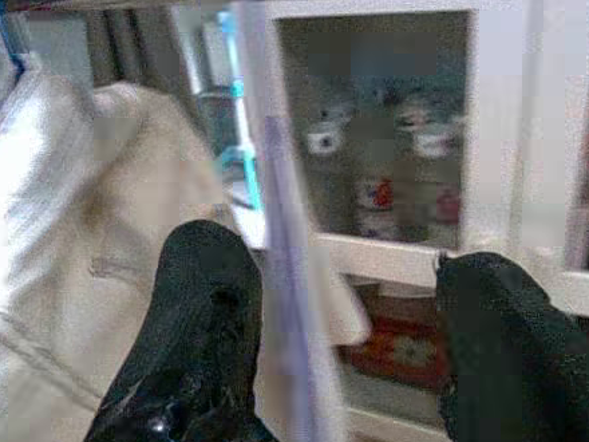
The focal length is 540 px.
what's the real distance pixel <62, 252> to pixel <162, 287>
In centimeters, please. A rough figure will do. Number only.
19
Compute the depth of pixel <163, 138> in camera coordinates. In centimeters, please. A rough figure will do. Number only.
36
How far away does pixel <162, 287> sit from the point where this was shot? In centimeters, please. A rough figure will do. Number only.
8
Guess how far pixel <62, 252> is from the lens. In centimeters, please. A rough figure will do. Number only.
25
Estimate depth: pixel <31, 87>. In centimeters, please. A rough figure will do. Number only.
24
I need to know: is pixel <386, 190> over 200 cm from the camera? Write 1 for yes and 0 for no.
0
